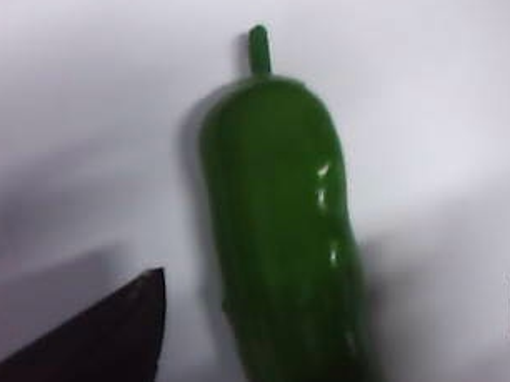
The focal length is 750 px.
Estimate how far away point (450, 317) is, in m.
0.19
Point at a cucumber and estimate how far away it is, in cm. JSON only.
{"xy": [290, 274], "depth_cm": 16.4}
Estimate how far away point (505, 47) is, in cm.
21.7
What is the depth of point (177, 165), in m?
0.19
